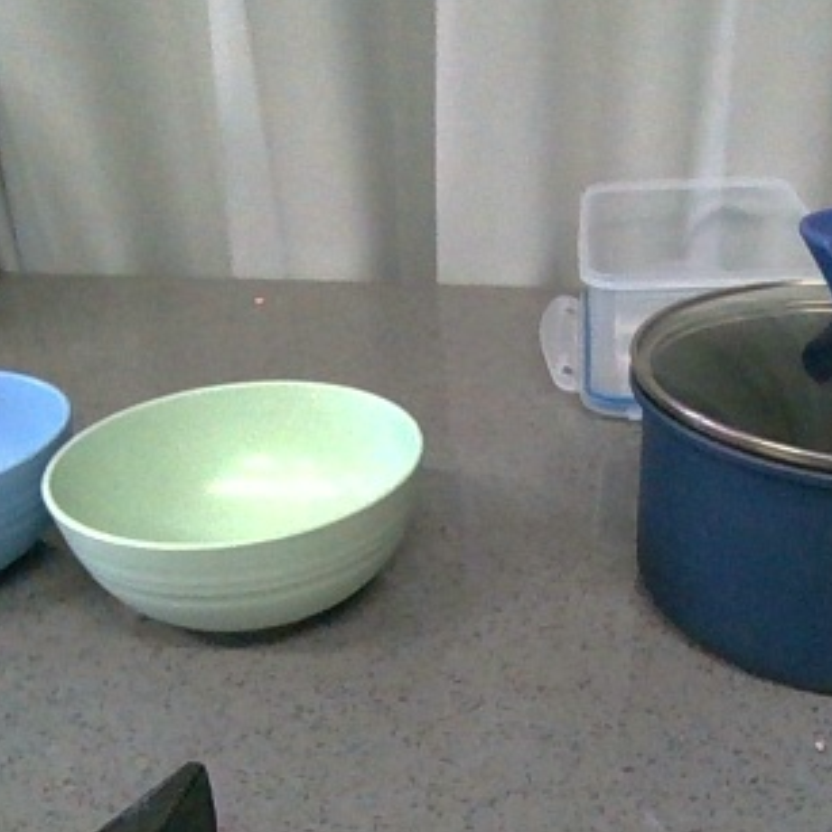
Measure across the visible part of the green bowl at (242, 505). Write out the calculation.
Physical size ≈ 12.4 cm
Edge pixels: (50, 506), (410, 506)
Size in the image = 410 - 50 = 360 px
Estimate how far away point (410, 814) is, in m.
0.32
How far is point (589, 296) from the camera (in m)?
0.54
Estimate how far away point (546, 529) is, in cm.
46.2
